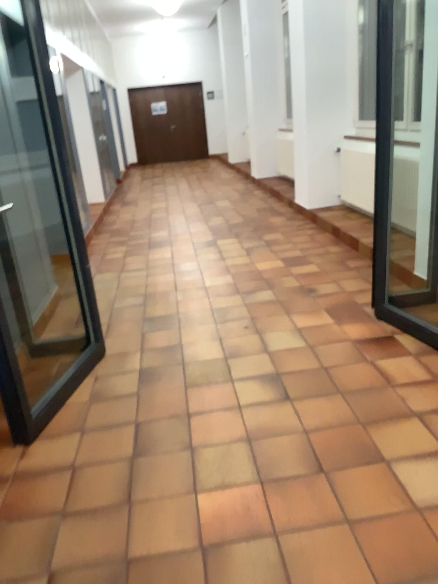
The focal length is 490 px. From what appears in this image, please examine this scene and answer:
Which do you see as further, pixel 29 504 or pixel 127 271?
pixel 127 271

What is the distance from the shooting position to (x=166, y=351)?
299 cm

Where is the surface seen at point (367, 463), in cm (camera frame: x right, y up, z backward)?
(58, -69, -190)

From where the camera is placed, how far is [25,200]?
294 cm

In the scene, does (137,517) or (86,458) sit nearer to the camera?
(137,517)

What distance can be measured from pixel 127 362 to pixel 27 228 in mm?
1033

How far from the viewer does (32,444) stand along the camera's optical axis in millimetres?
2211

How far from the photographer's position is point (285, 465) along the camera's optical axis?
194 cm

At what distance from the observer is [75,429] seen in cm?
229

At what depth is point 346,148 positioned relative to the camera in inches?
196

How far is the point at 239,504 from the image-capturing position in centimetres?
176

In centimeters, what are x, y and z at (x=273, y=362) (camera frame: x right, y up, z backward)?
(31, -43, -273)

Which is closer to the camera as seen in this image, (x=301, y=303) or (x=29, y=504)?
(x=29, y=504)

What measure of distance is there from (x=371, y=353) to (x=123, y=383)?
4.51ft

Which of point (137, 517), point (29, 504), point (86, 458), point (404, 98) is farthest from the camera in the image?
point (404, 98)

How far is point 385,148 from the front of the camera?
2.80 meters

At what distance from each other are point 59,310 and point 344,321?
2016 millimetres

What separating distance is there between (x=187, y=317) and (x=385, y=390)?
5.00ft

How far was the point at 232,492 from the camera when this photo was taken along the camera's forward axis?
182cm

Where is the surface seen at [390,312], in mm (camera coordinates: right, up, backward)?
(1071, -168, -3057)

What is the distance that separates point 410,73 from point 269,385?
3216mm

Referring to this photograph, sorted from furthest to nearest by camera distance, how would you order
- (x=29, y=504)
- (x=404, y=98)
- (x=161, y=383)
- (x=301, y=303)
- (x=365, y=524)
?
1. (x=404, y=98)
2. (x=301, y=303)
3. (x=161, y=383)
4. (x=29, y=504)
5. (x=365, y=524)

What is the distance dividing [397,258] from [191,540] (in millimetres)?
3053
